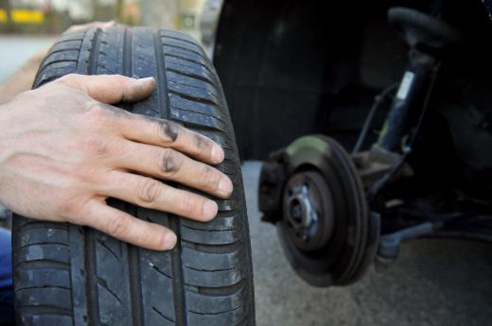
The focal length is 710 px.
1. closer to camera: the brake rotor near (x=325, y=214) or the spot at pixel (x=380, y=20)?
brake rotor near (x=325, y=214)
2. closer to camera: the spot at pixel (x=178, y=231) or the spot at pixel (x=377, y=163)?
spot at pixel (x=178, y=231)
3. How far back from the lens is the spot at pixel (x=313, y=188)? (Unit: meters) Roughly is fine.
1.3
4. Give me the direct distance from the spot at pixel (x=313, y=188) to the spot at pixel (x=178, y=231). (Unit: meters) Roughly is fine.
0.5
